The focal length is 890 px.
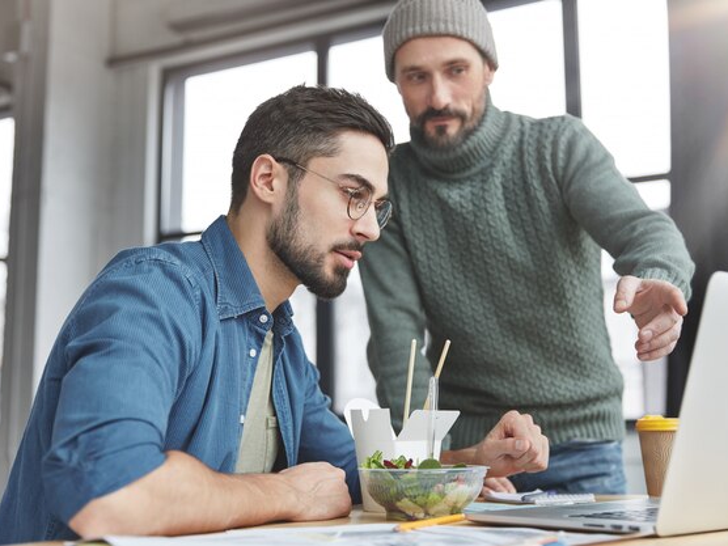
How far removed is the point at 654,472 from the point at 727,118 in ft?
6.21

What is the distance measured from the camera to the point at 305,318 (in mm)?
3854

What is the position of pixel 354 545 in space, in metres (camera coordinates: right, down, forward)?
(-0.01, 0.25, 0.80)

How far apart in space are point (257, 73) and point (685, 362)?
96.6 inches

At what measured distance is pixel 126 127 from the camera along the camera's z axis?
15.0 feet

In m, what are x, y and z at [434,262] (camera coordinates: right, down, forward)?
(0.15, -0.02, 1.89)

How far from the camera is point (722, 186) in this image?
2.85 m

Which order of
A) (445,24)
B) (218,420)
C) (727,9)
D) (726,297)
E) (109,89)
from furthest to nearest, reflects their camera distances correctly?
(109,89) > (727,9) > (445,24) > (218,420) > (726,297)

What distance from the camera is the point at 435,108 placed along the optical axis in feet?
6.00

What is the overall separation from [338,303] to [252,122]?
2335 millimetres

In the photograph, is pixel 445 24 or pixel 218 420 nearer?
pixel 218 420

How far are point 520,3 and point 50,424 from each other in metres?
2.99

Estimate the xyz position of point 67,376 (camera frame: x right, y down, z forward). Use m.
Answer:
(-0.32, 0.11, 0.94)

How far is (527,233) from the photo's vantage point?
186 cm

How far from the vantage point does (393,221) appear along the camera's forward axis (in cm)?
194

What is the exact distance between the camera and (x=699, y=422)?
84cm

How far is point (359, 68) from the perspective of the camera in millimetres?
3963

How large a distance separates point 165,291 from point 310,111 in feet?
1.46

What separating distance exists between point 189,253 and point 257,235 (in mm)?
156

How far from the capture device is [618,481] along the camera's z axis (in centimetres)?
172

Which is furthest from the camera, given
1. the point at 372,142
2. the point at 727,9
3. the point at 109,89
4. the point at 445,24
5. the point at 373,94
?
the point at 109,89

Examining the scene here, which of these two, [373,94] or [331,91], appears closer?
[331,91]

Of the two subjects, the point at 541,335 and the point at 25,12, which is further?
the point at 25,12
